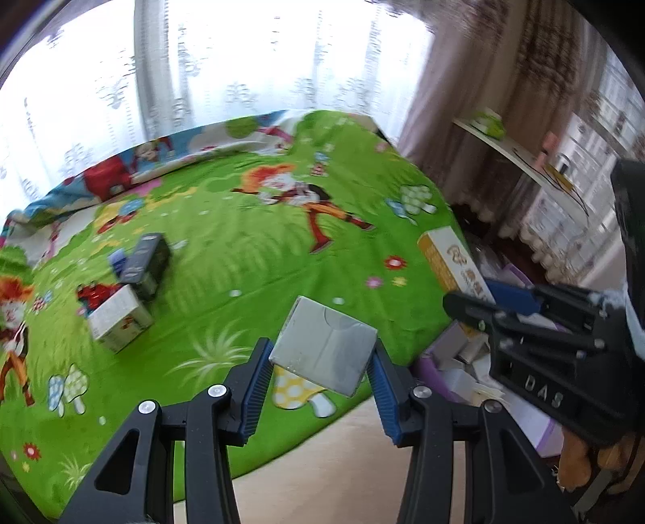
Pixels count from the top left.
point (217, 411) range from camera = 0.067 meters
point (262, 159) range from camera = 0.483 meters
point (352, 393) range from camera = 0.097 meters
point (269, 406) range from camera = 0.211 meters
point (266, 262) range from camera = 0.312 meters
